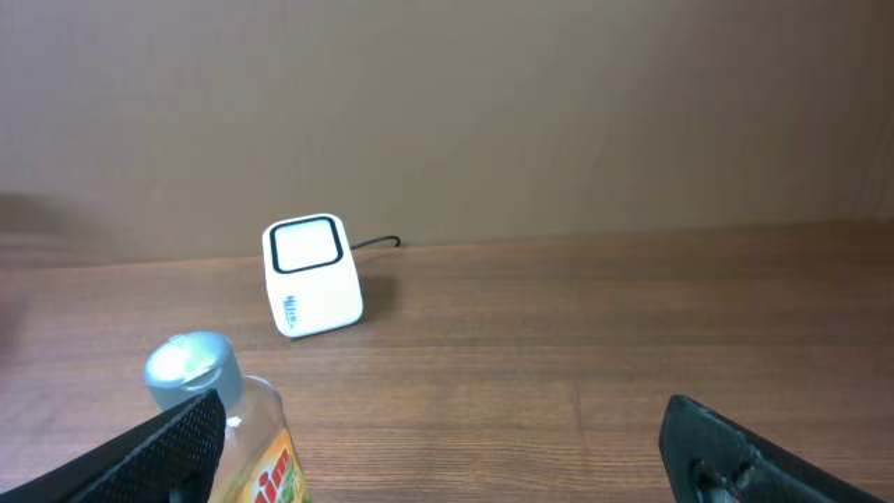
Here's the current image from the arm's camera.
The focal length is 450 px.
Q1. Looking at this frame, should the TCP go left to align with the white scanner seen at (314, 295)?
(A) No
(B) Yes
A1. (B) Yes

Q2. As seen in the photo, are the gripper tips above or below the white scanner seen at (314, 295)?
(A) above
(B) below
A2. (B) below

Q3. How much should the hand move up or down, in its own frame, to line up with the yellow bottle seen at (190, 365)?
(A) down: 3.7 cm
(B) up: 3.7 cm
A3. (A) down: 3.7 cm

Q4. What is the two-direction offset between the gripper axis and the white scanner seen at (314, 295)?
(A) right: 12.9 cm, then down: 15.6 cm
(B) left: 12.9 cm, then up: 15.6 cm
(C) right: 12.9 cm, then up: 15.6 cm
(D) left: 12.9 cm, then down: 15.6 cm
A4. (D) left: 12.9 cm, then down: 15.6 cm

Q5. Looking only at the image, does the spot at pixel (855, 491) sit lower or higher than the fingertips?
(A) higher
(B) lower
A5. (B) lower

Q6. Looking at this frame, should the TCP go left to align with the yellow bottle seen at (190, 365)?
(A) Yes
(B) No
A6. (A) Yes

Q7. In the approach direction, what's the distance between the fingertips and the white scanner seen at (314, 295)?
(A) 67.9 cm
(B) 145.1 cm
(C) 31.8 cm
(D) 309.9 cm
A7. (C) 31.8 cm

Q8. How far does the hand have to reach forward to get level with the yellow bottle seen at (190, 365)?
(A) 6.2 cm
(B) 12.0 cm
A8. (A) 6.2 cm

